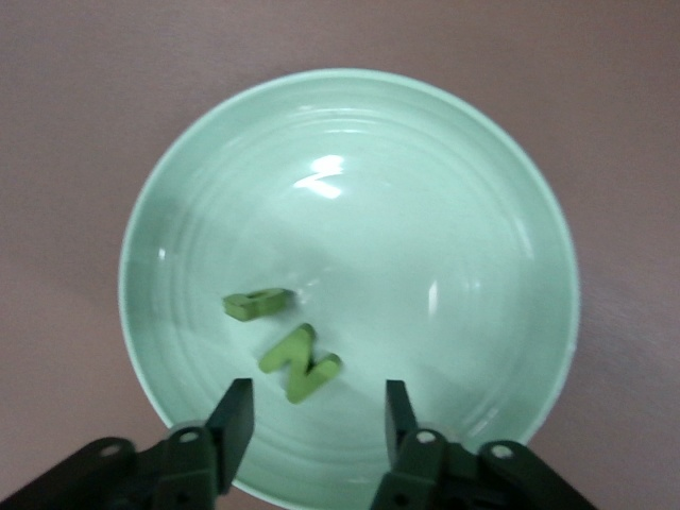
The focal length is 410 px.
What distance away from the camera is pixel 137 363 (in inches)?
7.51

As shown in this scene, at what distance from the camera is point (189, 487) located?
8.7 centimetres

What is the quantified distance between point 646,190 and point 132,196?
0.246 metres

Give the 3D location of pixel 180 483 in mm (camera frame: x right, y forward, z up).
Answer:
(-35, 88, -48)

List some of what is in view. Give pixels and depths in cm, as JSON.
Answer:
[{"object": "green plate", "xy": [425, 192], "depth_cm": 18.5}]

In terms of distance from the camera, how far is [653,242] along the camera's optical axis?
0.189 meters

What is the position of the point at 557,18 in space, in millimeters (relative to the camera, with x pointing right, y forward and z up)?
(93, 178, 105)

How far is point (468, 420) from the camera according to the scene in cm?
19.5

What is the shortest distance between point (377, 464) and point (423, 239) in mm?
113

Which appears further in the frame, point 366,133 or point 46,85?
point 46,85

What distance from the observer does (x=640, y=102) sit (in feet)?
0.591

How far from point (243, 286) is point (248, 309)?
1.7 cm

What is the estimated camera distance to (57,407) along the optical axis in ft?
0.757

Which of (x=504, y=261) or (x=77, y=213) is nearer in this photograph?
(x=504, y=261)

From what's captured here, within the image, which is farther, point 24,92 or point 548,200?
point 24,92

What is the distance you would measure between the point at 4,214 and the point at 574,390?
307 mm

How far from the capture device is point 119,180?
0.678ft

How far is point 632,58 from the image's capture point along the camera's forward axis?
0.178 m
